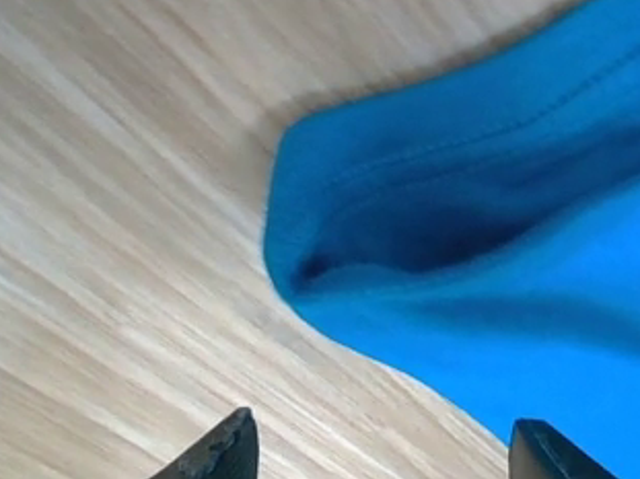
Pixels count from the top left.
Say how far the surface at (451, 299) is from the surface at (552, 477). 71 mm.
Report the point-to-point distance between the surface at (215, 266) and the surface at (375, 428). 67 mm.
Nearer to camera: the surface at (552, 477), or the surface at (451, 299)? The surface at (552, 477).
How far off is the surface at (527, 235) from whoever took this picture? 172 mm.
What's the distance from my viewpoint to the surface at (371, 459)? 220 mm.
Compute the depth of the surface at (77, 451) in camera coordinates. 210 mm.
